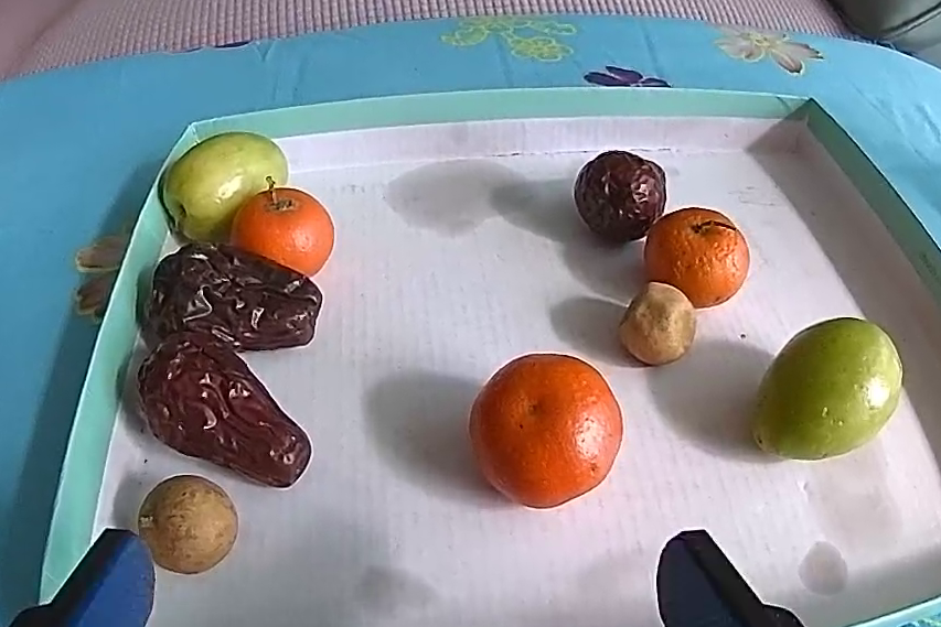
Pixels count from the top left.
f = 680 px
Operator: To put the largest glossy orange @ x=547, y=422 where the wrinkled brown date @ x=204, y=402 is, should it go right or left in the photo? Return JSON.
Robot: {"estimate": "left"}
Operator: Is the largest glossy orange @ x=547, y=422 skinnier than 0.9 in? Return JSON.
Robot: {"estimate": false}
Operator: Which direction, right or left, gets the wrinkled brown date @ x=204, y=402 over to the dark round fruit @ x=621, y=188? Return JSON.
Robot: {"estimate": "right"}
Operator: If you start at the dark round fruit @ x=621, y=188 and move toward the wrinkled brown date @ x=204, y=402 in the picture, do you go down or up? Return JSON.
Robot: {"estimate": "down"}
